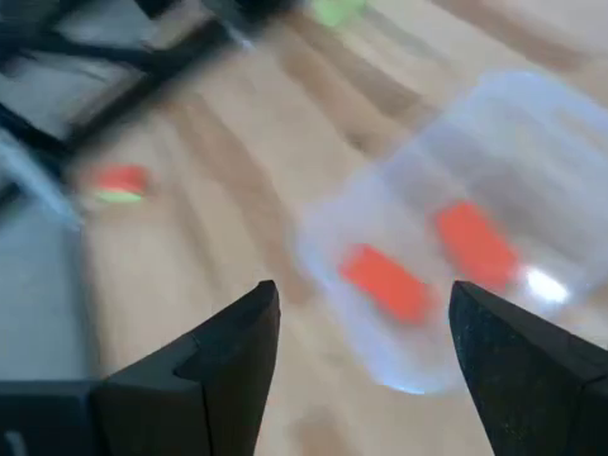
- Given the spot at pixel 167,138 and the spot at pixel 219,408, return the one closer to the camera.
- The closer one is the spot at pixel 219,408.
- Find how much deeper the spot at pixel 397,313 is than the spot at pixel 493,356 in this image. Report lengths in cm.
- I'd say 19.8 cm.
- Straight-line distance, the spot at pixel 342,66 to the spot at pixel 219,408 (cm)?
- Somewhere around 46.3 cm.
